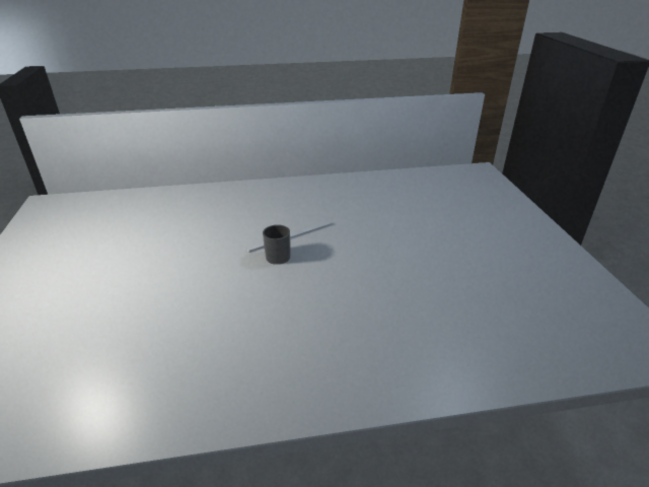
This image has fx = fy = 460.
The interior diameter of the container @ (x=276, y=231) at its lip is 51mm.
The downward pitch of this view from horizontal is 34 deg.
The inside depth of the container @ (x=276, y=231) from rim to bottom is 62mm.
